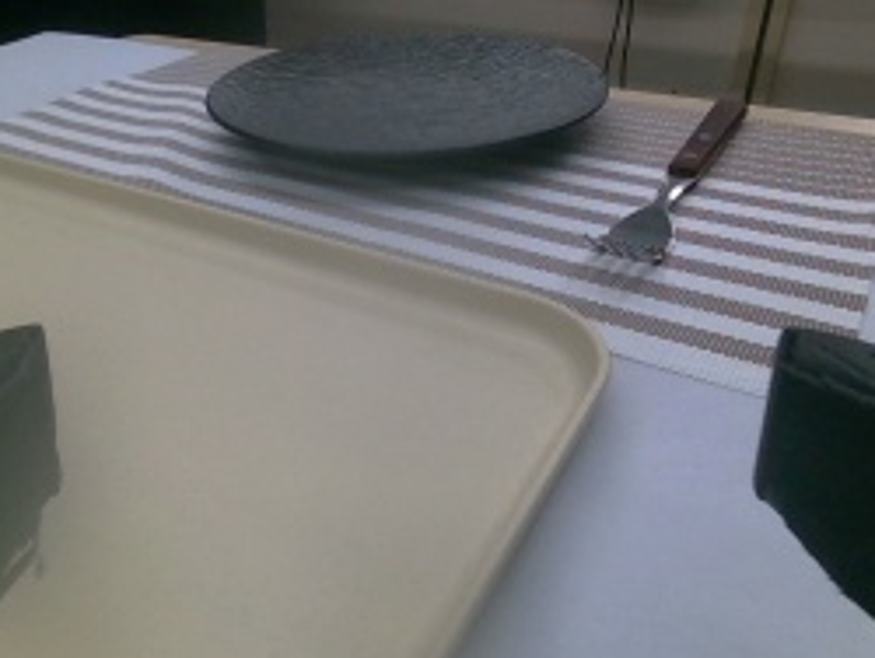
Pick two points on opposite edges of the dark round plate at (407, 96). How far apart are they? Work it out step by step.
Physical span ≈ 20.1 cm
Edge pixels: (207, 104), (606, 86)
Span in pixels = √((606 − 207)² + (104 − 86)²) = 399 px
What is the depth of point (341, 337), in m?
0.236
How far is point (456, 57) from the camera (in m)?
0.460
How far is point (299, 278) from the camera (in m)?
0.267
